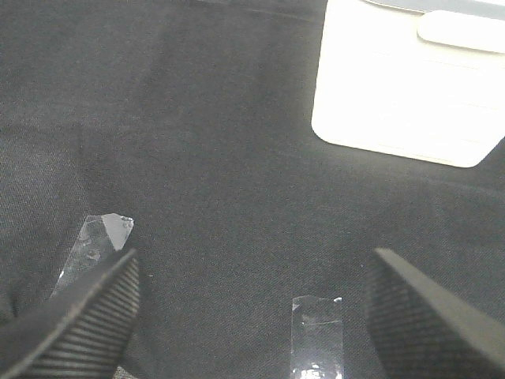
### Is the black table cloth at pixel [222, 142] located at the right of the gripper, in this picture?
no

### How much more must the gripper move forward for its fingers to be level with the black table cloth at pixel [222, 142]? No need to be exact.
The black table cloth at pixel [222, 142] is 36 cm ahead.

